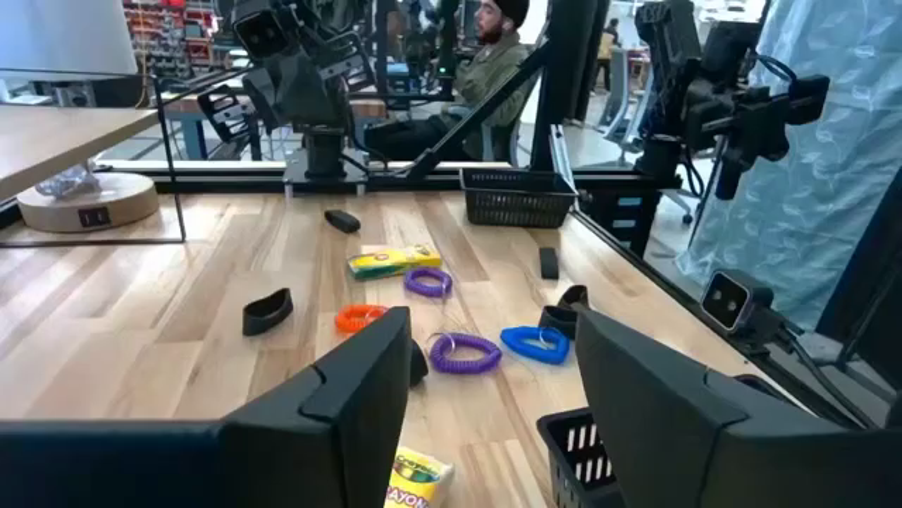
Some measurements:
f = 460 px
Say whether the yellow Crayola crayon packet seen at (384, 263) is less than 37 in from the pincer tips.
yes
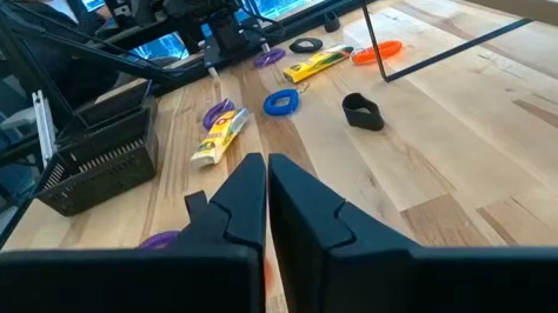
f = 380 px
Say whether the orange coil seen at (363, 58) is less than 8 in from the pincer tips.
no
